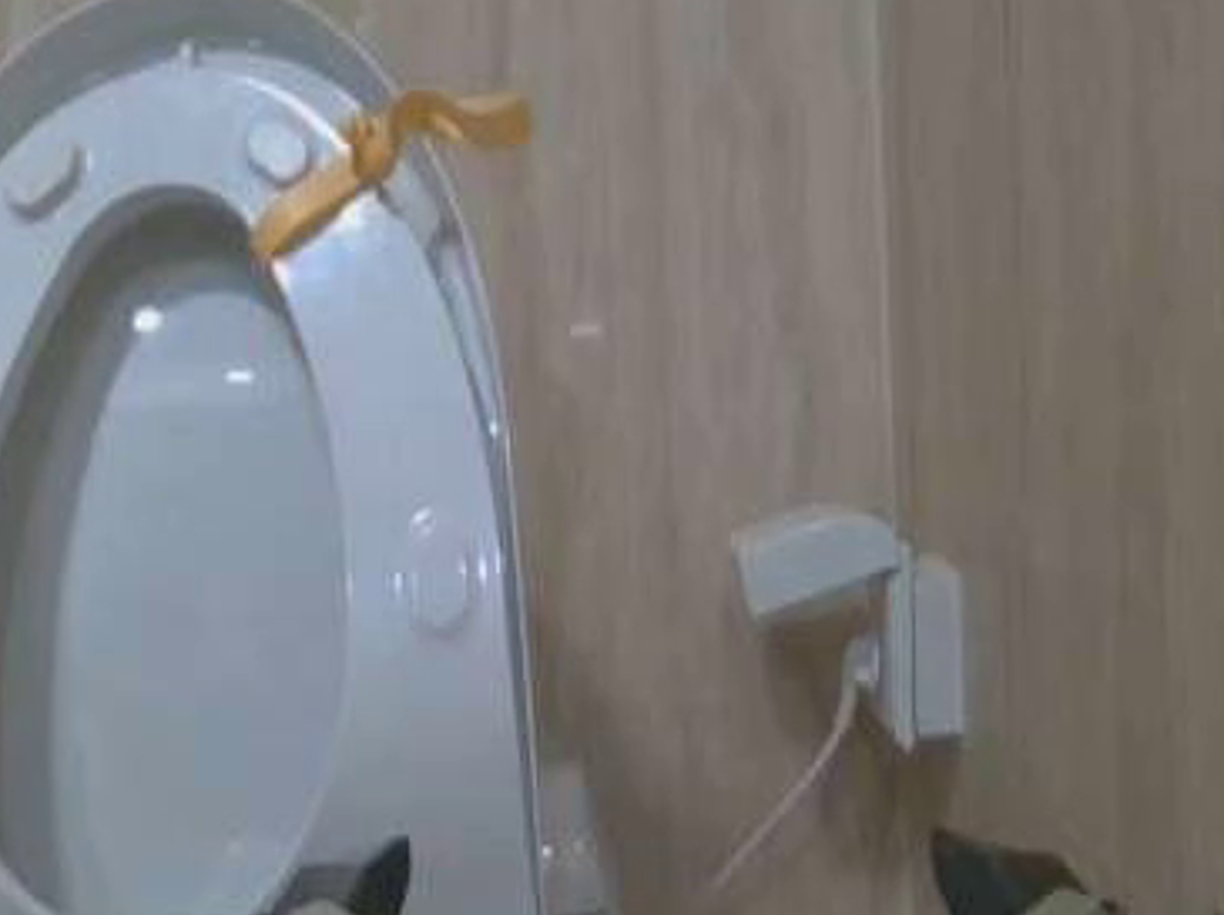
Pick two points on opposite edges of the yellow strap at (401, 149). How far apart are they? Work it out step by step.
Actual size ≈ 14.3 cm
Edge pixels: (263, 218), (512, 94)
Apparent size = √((512 − 263)² + (218 − 94)²) = 278 px
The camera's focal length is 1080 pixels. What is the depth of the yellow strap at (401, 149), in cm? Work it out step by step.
Depth = focal length × actual size ÷ apparent size = 1080 × 14.3 ÷ 278 = 55.6 cm
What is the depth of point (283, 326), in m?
0.611
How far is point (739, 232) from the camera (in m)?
0.848
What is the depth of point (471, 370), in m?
0.560
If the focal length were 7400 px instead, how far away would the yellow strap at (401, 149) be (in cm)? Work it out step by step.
Depth = focal length × actual size ÷ apparent size = 7400 × 14.3 ÷ 278 = 380.6 cm
